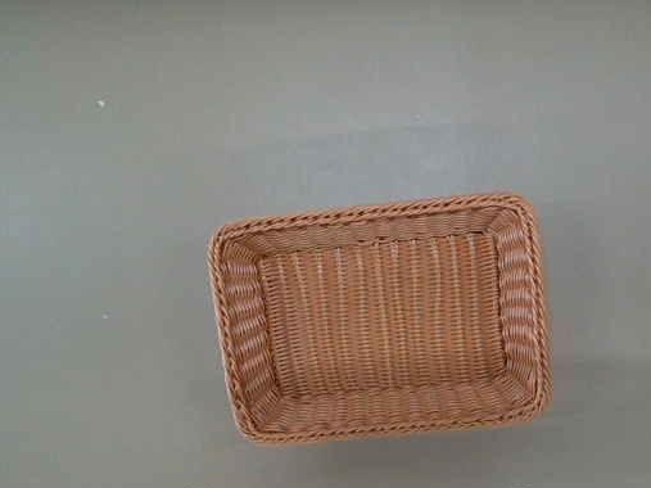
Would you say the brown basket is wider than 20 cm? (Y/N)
Y
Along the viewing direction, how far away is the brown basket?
57.9 cm
